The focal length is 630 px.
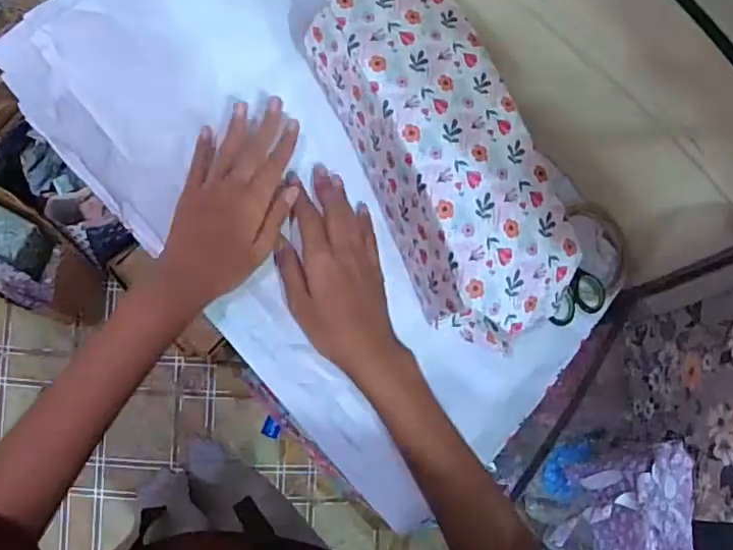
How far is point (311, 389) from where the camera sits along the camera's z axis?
0.476 meters

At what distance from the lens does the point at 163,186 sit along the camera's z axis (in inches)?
18.62

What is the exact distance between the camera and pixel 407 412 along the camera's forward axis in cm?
44.8

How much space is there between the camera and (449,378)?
0.544 meters

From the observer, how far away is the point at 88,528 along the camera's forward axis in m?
1.252

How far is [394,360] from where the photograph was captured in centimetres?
45.8

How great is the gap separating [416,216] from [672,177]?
242 millimetres

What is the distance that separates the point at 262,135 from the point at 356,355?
0.184m

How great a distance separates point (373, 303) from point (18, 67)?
349 mm

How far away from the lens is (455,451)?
0.446 meters

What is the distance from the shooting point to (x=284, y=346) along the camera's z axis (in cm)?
47.3

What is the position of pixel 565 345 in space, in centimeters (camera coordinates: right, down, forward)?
(18.8, 6.4, 55.8)

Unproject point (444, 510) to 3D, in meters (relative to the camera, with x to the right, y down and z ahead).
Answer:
(0.065, 0.170, 0.437)

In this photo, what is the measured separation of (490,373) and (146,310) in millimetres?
295

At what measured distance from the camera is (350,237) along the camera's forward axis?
1.600 ft

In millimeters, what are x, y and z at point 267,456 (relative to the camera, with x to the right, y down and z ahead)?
(-223, 440, 1462)
